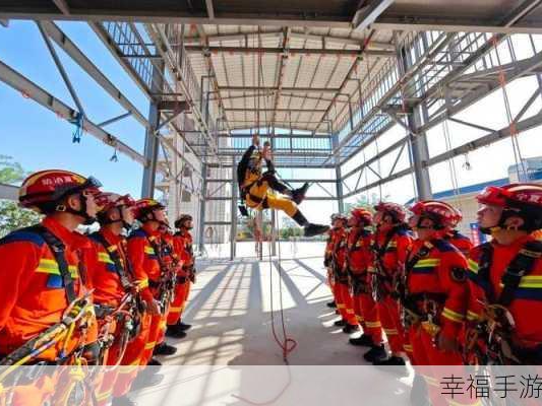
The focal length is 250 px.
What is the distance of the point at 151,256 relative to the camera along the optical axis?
10.4ft

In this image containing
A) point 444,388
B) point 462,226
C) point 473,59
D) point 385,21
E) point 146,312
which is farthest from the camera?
point 462,226

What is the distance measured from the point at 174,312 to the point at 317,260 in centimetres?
1101

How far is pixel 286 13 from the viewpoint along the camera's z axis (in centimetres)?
308

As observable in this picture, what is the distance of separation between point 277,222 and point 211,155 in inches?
349

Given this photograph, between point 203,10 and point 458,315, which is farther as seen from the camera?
point 203,10

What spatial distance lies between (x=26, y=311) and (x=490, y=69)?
267 inches

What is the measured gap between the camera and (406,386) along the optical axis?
307cm

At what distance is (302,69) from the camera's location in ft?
33.7

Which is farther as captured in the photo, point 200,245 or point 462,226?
point 200,245

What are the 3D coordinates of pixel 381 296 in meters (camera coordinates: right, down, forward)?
(1.42, 1.21, 3.32)

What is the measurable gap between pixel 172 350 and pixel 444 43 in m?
7.18

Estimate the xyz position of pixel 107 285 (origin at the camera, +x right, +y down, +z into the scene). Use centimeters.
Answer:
(-154, 78, 233)

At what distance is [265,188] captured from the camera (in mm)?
3906

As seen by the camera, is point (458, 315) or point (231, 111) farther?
point (231, 111)

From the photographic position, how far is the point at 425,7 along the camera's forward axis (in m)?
3.18

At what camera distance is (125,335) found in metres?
2.36

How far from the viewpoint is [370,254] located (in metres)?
3.88

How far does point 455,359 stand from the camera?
2.17 meters

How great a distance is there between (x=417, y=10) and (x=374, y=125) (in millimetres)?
7963

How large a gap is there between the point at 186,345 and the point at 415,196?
6.75 meters

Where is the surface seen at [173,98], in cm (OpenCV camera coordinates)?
(-315, -334, 803)

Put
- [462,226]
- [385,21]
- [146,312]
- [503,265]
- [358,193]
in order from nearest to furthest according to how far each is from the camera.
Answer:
[503,265] < [146,312] < [385,21] < [462,226] < [358,193]
